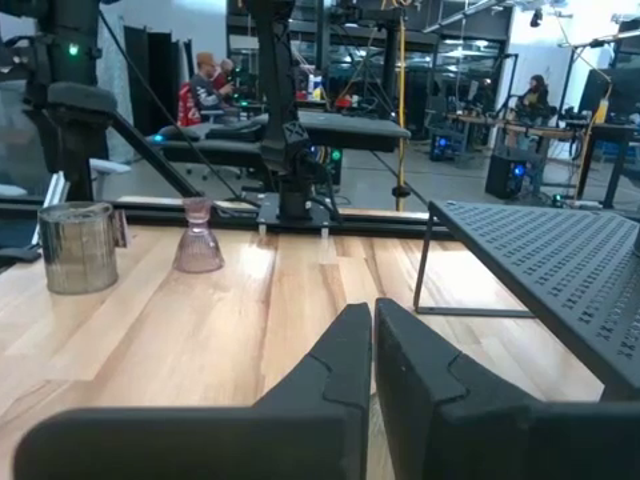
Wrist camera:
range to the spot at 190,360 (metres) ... 0.396
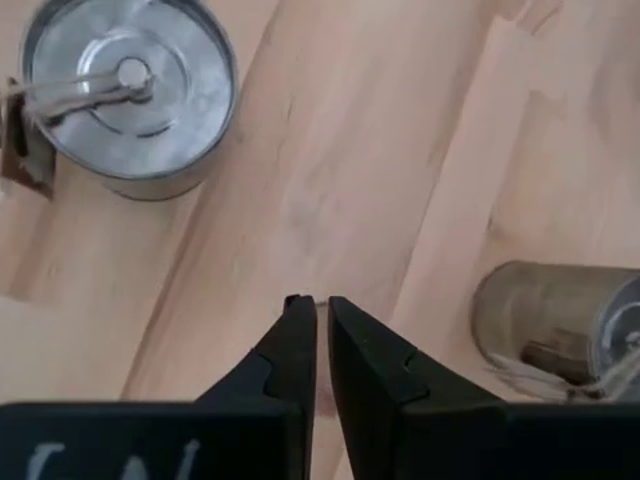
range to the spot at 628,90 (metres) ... 0.346
